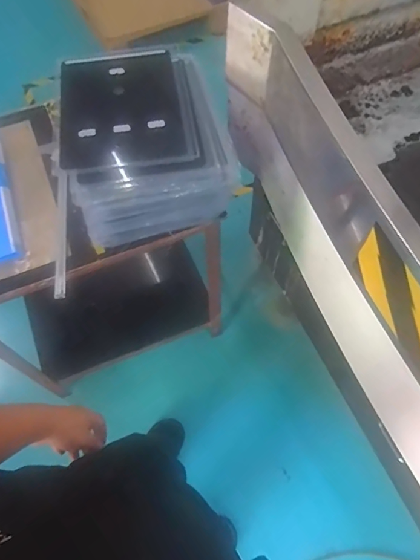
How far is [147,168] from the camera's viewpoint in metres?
0.684

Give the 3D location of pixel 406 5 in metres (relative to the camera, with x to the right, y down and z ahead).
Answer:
(0.472, -0.661, 1.026)

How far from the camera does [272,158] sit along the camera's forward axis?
31.93 inches

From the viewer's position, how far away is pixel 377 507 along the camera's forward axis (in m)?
1.174

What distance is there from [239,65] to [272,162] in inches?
7.06

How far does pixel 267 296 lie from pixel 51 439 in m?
0.973

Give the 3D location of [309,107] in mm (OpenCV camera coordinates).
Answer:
(143, -248, 615)

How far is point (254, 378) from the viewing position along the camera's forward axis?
54.15 inches

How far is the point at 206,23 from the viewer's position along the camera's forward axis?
1.999m

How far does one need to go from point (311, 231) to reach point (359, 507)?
2.897ft

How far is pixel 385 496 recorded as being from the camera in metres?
1.180

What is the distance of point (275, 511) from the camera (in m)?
1.241

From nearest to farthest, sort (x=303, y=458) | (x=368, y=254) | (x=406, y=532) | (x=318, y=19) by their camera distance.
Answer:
(x=368, y=254)
(x=318, y=19)
(x=406, y=532)
(x=303, y=458)

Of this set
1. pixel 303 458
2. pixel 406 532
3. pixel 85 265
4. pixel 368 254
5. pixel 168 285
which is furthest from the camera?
pixel 168 285

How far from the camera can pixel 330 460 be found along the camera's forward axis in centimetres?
127.5

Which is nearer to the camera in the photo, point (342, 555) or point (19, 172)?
point (19, 172)

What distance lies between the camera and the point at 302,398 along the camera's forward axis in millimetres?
1353

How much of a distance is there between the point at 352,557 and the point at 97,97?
4.203 ft

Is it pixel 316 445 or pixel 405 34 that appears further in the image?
pixel 316 445

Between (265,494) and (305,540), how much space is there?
0.510ft

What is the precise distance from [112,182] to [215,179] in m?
0.164

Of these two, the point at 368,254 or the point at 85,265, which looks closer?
the point at 368,254

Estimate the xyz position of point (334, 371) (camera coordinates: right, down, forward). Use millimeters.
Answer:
(396, 291, 1352)
